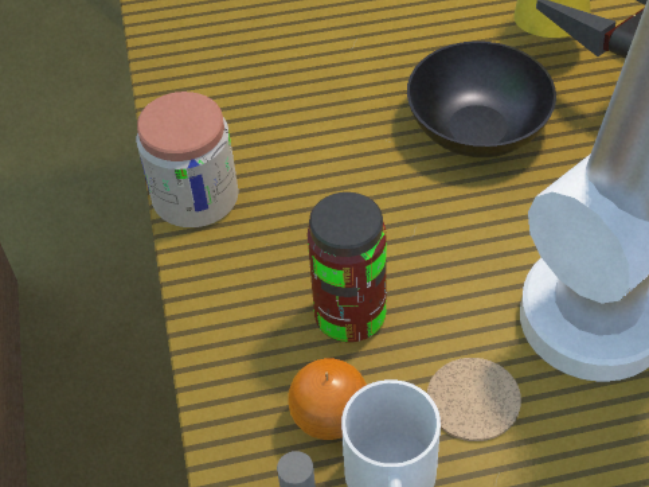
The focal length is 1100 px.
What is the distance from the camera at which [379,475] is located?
0.874 metres

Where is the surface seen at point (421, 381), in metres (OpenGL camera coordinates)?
(0.089, -0.127, -1.007)

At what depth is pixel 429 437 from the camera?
3.073 feet

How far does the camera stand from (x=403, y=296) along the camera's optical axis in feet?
3.502

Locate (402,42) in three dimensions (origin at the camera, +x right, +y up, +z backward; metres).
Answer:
(0.091, 0.235, -1.293)

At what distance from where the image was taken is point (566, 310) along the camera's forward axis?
991 mm

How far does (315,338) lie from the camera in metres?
1.042

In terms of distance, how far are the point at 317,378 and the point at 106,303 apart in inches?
37.52

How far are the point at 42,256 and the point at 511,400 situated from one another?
1.119 meters

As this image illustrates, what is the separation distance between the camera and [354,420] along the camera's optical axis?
3.031ft

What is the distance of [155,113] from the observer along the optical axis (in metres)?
1.075

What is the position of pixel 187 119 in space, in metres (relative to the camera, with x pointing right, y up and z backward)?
(-0.131, 0.119, -1.069)

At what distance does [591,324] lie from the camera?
98.0 cm

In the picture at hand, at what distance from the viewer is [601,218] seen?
84.4 cm
